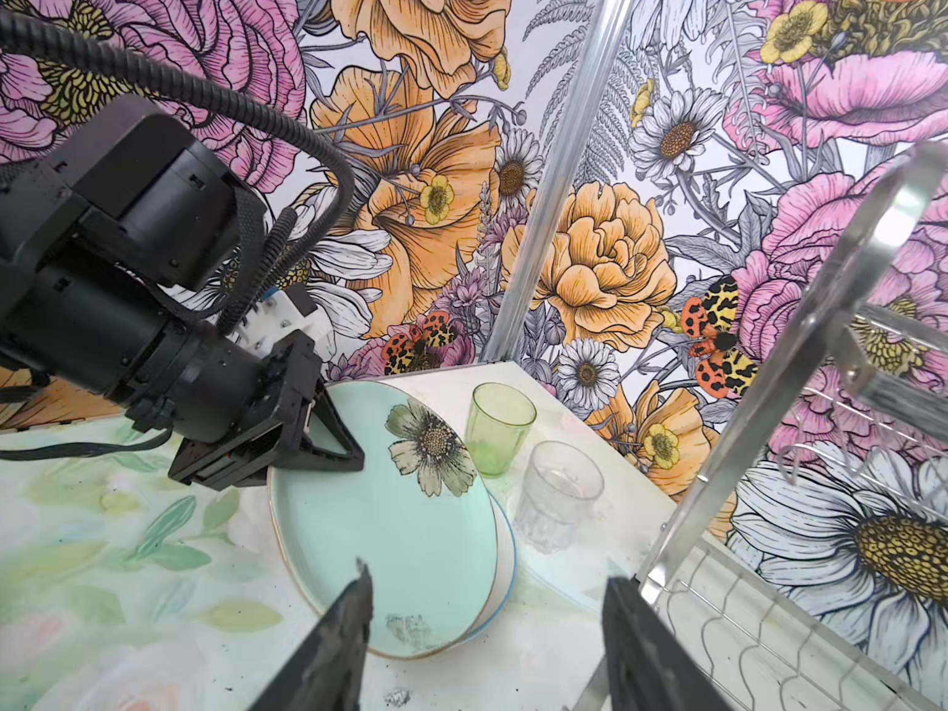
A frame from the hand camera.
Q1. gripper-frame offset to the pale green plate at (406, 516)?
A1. left 6.1 cm, down 16.1 cm, forward 18.3 cm

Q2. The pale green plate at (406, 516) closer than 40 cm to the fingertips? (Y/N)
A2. Y

